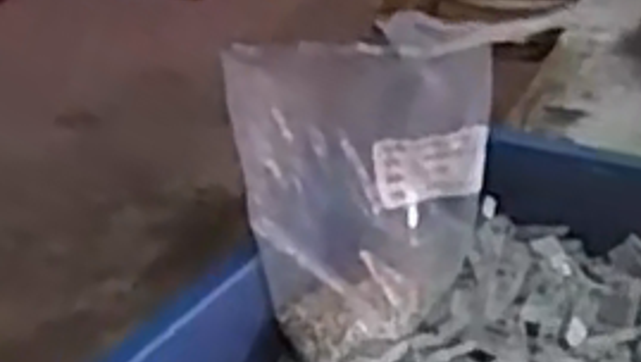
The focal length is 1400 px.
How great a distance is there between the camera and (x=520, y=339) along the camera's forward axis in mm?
601

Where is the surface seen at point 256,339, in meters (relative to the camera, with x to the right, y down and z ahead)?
(-0.026, 0.064, 0.571)

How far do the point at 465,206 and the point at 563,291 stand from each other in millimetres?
70

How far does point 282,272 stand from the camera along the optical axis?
1.919 feet

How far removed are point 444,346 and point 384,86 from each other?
11.1cm

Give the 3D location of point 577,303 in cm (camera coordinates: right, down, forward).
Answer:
(11.5, 5.5, 63.4)

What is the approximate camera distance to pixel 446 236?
60.0 centimetres

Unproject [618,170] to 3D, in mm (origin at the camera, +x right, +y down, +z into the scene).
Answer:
(138, -5, 653)

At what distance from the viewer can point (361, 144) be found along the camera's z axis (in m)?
0.578

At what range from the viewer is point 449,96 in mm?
577

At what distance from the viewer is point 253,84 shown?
1.883 ft

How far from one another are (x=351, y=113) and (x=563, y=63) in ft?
1.431

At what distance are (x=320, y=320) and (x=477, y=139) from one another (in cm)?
10.0

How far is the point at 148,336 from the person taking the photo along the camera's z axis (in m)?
0.521

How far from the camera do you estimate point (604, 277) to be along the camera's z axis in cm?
65.1

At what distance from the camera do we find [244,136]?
583mm

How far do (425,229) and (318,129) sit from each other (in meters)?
0.067
